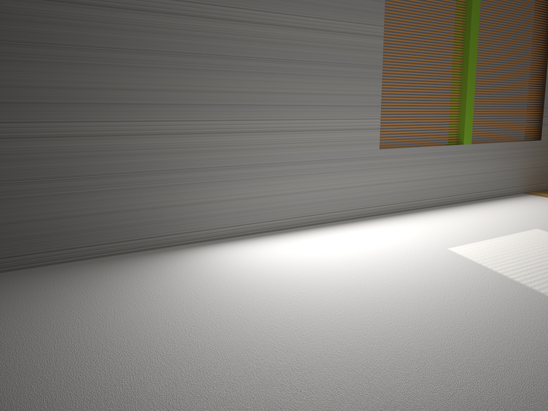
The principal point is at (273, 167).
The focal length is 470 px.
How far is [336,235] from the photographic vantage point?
398cm

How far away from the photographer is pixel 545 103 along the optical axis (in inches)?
237

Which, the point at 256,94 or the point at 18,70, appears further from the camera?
the point at 256,94

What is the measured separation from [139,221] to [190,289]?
2.93ft

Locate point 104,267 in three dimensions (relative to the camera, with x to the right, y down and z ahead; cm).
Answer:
(-113, 67, 317)

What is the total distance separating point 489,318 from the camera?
246cm

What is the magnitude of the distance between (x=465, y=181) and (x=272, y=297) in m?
3.50

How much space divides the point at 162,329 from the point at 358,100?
9.42 ft

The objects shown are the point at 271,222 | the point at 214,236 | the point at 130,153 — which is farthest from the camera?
the point at 271,222

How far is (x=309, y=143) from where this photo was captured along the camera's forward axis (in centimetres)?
418

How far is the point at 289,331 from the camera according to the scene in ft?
7.52

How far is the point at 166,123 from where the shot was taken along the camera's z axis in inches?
138

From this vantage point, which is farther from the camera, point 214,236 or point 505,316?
point 214,236

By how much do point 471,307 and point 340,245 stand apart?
1.25m

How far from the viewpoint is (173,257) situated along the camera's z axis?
3378 millimetres

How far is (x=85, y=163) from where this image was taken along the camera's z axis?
3.23 m

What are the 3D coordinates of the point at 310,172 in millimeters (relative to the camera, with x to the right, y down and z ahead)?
(328, 39, 4229)

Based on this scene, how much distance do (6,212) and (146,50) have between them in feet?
4.66

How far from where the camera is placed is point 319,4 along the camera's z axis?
4066mm

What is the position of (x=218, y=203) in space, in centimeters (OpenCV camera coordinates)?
(-44, 28, 379)

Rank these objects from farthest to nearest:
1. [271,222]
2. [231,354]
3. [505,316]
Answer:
[271,222]
[505,316]
[231,354]

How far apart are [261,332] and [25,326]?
1161 mm
